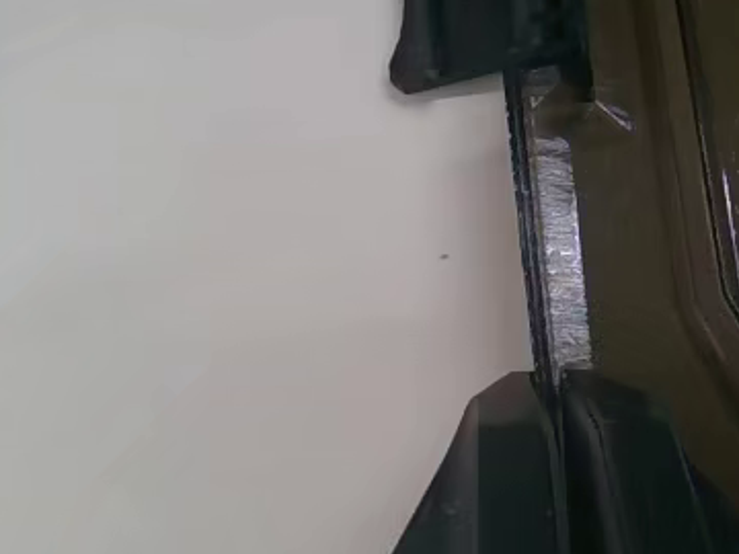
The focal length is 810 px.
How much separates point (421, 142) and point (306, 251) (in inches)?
0.87

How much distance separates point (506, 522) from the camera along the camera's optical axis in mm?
65

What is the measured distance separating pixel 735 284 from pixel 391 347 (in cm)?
4.4

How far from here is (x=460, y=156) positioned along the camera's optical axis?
4.42 inches

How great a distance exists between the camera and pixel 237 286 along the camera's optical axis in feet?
0.39

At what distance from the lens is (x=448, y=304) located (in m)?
0.10

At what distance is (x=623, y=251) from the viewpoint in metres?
0.10

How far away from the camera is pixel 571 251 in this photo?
0.340 feet

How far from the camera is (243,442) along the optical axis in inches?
4.25

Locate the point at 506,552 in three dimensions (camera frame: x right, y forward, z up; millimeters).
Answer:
(11, 62, -22)

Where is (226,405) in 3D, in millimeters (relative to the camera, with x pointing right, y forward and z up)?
(-19, 111, -17)

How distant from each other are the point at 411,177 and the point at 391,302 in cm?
1.8

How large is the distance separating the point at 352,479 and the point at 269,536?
0.01 metres

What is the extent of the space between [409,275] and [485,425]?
3.1 cm

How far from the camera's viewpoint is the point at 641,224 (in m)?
0.10

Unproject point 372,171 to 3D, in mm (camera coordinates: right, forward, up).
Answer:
(1, 116, 15)

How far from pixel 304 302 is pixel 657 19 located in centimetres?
6.2

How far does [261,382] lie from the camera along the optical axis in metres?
0.11
